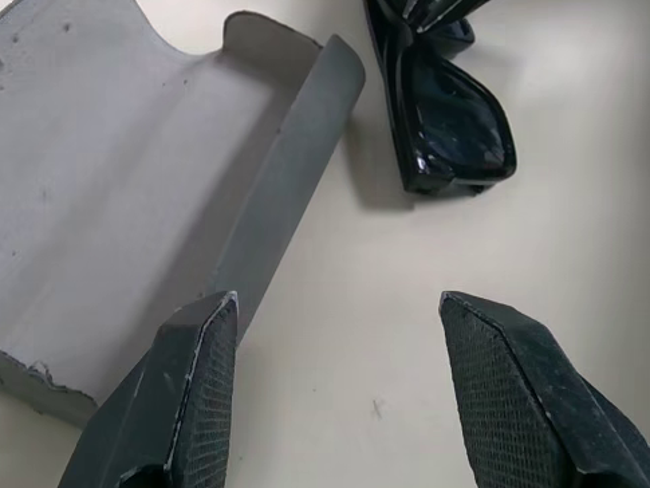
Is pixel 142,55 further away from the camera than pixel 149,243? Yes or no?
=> Yes.
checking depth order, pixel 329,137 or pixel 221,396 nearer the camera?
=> Pixel 221,396.
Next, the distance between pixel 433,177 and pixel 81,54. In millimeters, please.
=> 130 mm.
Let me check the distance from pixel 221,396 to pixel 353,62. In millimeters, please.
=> 145 mm.
